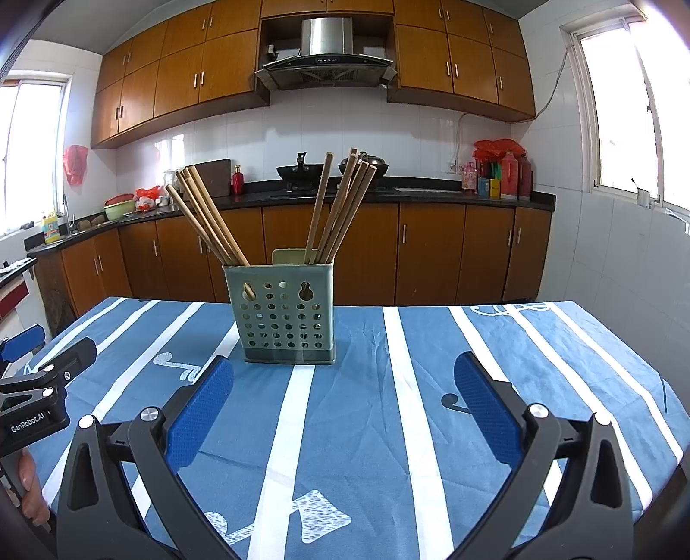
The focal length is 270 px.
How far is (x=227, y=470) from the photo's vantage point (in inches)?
7.40

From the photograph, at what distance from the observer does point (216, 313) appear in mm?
478

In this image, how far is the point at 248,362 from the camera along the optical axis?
13.80 inches

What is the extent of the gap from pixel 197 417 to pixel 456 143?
7.516ft

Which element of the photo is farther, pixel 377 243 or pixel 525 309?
pixel 377 243

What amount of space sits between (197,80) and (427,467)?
2.16 meters

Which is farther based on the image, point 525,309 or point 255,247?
point 255,247

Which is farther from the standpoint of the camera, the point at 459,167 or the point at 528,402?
the point at 459,167

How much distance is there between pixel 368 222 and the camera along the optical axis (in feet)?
4.81

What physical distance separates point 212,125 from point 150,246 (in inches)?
42.42

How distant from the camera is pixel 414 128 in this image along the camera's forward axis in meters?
1.77

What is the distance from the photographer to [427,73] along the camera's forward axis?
1299 mm

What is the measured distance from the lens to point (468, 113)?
1.71 metres

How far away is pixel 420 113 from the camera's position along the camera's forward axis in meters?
1.73

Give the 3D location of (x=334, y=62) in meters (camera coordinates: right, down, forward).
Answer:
(-0.066, -1.319, 1.217)

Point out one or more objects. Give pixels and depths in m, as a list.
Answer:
- green holder (286, 316): 0.328 m

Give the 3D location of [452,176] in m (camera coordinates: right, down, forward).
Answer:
(0.866, -0.834, 1.912)

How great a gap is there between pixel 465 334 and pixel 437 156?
187.4cm
